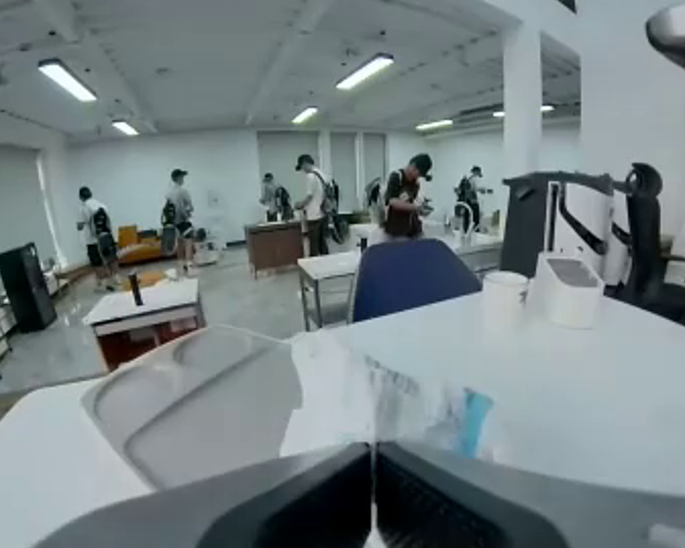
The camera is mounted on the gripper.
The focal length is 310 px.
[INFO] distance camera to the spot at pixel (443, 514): 7 cm
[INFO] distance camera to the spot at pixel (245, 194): 571 cm
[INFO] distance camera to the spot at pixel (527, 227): 187 cm
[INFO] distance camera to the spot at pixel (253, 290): 383 cm
